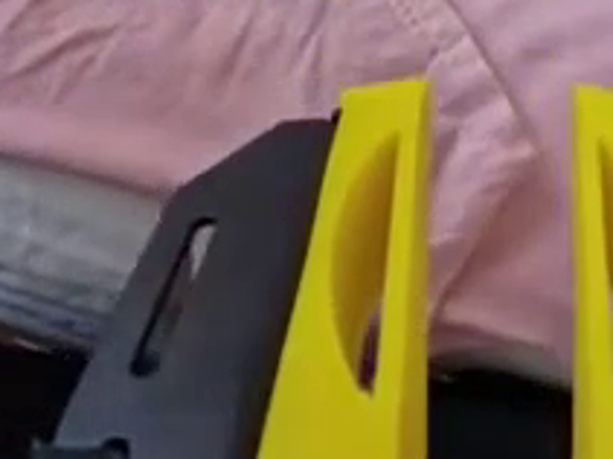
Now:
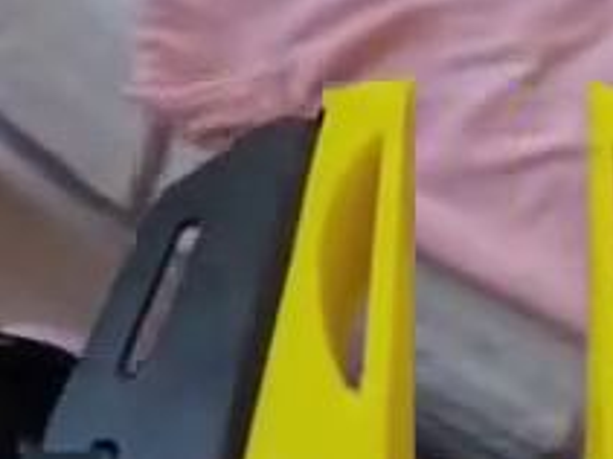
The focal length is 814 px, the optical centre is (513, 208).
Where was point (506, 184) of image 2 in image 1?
[38, 79]
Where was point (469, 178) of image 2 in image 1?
[10, 84]
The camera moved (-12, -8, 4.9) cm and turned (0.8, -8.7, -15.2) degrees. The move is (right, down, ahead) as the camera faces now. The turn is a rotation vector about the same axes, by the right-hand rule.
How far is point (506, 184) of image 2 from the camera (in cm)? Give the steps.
In image 1: (38, 79)
Lens distortion: too large to triangulate
Estimated depth: about 26.1 cm
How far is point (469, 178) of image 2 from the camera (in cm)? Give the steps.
In image 1: (10, 84)
Lens distortion: too large to triangulate
Estimated depth: about 26.1 cm
